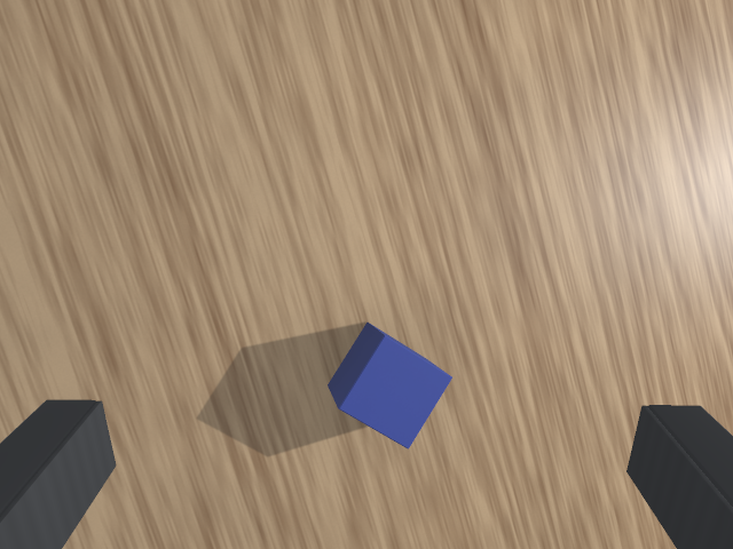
**Question:** Which is nearest the camera out of the block at 387,386 and the spot at pixel 337,490?
A. the block at 387,386 B. the spot at pixel 337,490
**Answer:** A

**Question:** Which is nearest the camera out of the spot at pixel 31,307 and the spot at pixel 480,256?
A. the spot at pixel 480,256 B. the spot at pixel 31,307
**Answer:** B

**Question:** Which is nearest the camera out of the spot at pixel 646,138 and the spot at pixel 255,49?
A. the spot at pixel 646,138 B. the spot at pixel 255,49
**Answer:** B

**Question:** Range to the spot at pixel 306,273?
A. 3.9 inches B. 37.1 inches C. 8.3 inches D. 17.5 inches
**Answer:** C

